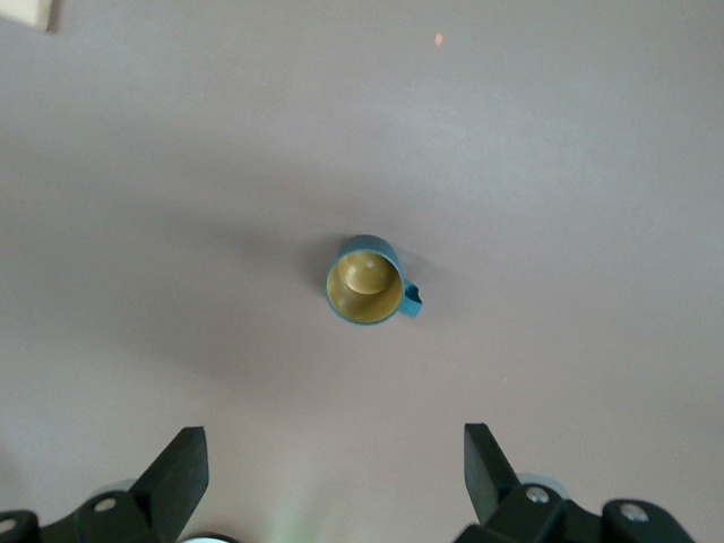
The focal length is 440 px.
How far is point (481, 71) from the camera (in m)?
0.474
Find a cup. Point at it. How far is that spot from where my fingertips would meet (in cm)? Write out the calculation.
Where the fingertips would meet: pixel (335, 432), depth: about 16.4 cm
Cup: pixel (368, 289), depth: about 53.4 cm
Ahead = object depth - fingertip depth = 53.4 - 16.4 = 37.0 cm
Right of the fingertips: about 1.5 cm
Down from the fingertips: about -4.1 cm
Distance = sqrt(ahead^2 + right^2 + down^2) = sqrt(37.0^2 + 1.5^2 + (-4.1)^2) = 37.3 cm
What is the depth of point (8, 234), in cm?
55.1
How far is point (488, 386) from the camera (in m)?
0.568
